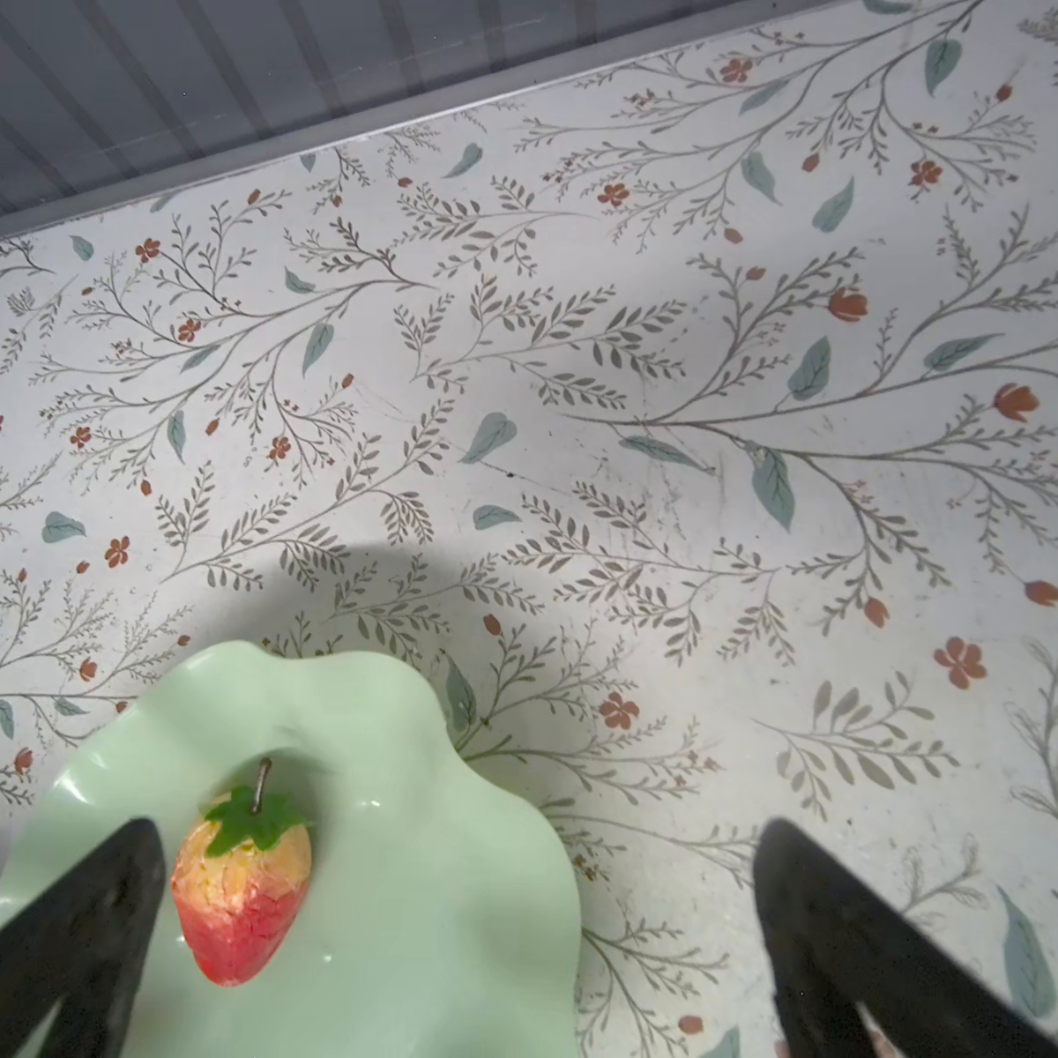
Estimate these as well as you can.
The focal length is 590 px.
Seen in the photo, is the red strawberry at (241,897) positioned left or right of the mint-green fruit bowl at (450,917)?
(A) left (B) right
A
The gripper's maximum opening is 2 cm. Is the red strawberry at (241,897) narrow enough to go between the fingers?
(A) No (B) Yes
A
